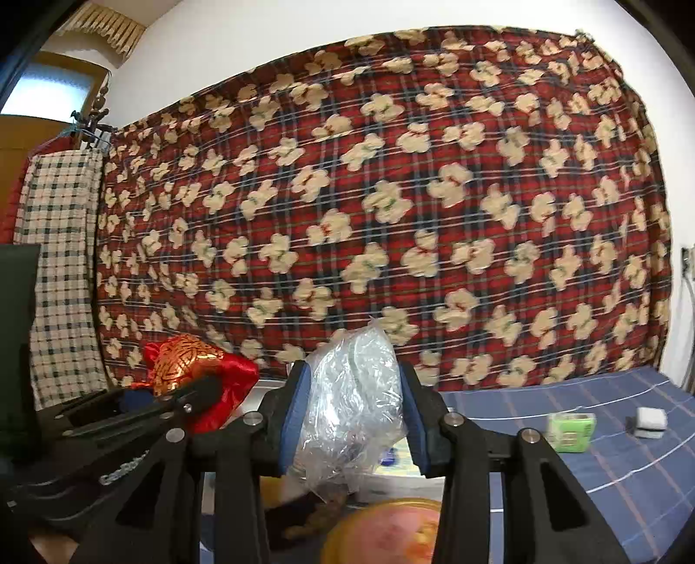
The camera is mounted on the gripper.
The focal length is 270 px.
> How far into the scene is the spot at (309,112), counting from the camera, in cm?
43.0 centimetres
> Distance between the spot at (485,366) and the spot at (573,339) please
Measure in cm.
20.0 centimetres
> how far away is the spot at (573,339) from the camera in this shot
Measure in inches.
15.1 inches
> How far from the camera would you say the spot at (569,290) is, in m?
0.377 metres
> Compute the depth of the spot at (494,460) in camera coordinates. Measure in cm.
6.2 centimetres
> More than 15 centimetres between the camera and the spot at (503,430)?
Yes
